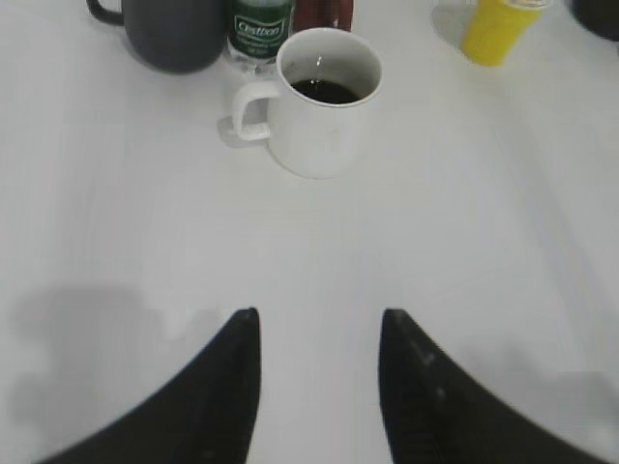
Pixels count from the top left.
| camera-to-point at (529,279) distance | 37.8 centimeters |
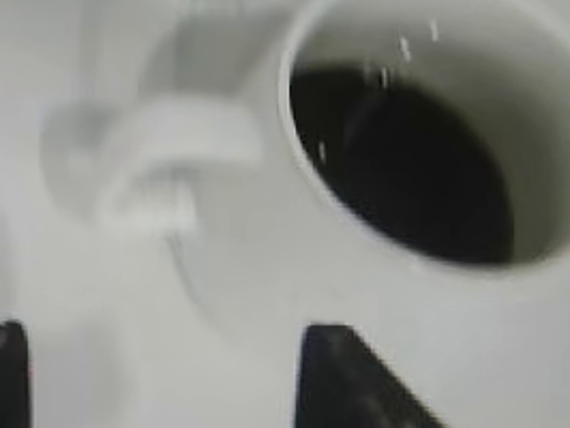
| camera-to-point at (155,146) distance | 23.1 centimeters |
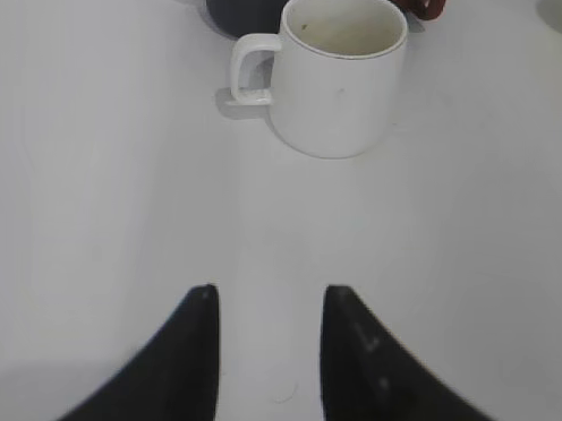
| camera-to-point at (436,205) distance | 37.5 centimeters |
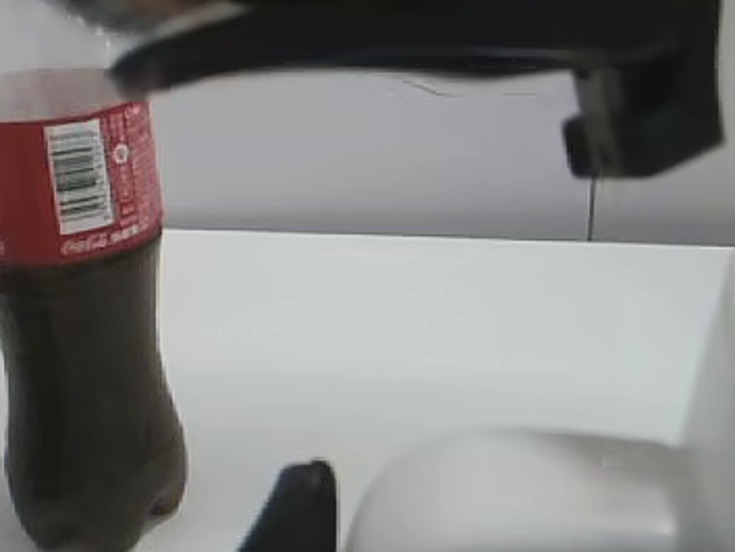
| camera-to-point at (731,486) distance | 7.6 centimeters |
